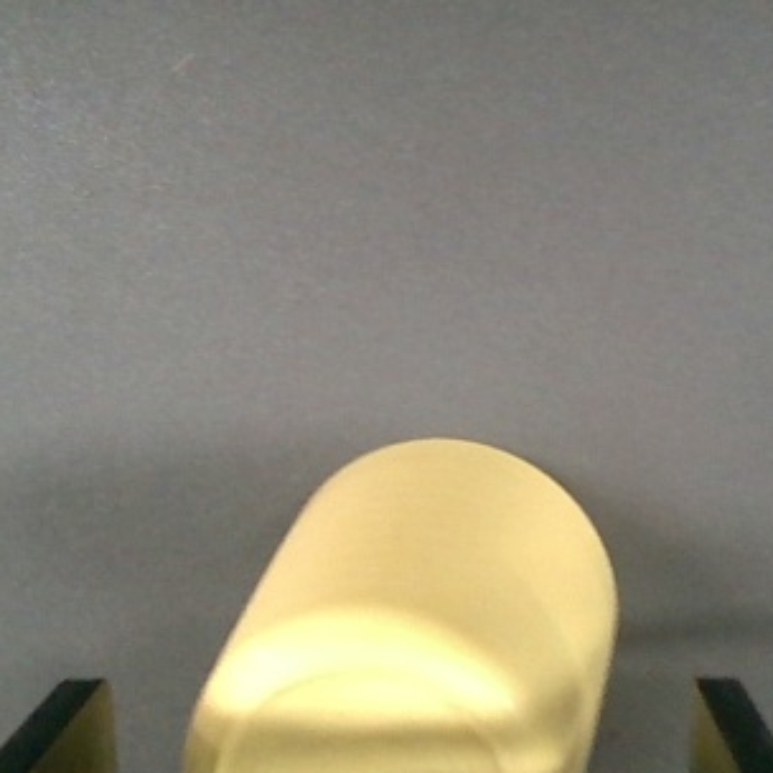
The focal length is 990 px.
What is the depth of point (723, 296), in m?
0.207
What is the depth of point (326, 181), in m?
0.213
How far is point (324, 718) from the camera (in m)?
0.137
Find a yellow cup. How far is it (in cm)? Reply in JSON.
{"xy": [397, 713], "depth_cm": 13.5}
